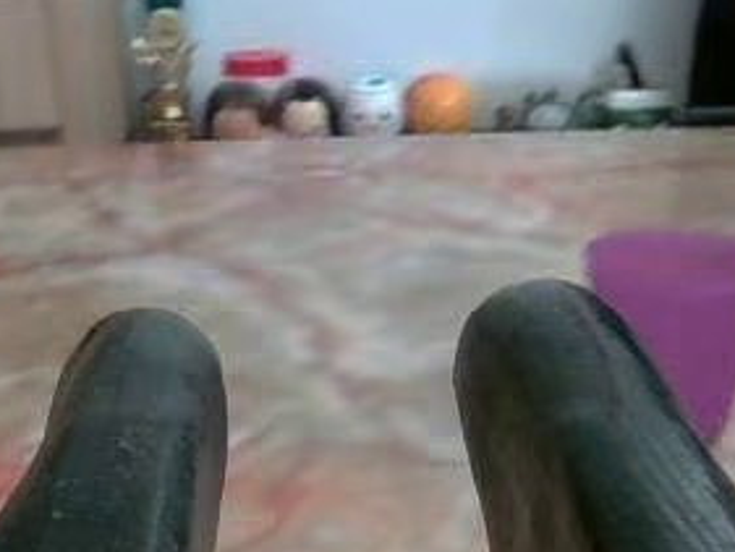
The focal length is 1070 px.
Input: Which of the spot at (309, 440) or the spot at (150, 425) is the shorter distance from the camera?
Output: The spot at (150, 425)
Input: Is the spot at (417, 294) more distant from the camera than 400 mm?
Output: Yes
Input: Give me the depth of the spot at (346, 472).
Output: About 432 mm
